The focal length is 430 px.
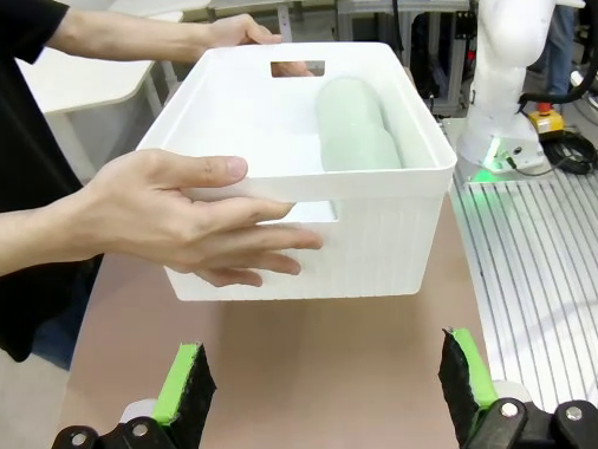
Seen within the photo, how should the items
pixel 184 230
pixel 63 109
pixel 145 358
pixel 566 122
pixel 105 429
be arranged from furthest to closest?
pixel 63 109 → pixel 566 122 → pixel 145 358 → pixel 105 429 → pixel 184 230

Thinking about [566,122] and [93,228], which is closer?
[93,228]

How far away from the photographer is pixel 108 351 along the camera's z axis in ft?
1.91

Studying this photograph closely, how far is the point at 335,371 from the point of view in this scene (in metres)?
0.54

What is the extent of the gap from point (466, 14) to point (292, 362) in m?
1.91

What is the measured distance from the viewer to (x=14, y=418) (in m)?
1.40

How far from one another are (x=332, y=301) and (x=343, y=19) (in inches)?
63.12

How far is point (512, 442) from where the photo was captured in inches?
3.09

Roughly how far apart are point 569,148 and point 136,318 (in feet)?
3.47

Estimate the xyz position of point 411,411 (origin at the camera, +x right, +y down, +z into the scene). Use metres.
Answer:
(0.141, 0.233, 0.488)

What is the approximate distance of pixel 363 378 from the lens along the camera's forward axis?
1.725 ft

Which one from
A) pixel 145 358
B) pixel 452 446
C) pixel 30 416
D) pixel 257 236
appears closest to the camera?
pixel 257 236

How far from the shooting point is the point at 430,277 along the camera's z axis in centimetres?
61.4

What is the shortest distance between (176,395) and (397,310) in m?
0.52

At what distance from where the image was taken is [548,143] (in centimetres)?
95.9

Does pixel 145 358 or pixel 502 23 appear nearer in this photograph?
pixel 145 358

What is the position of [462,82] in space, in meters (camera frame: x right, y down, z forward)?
(0.893, -0.773, 2.134)

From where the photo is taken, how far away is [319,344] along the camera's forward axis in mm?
564

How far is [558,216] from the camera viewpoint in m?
0.83

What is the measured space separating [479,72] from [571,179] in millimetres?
363

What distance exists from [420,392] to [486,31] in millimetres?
658

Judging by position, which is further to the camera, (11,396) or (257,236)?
(11,396)

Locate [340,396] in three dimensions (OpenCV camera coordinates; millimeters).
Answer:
(54, 218, 513)
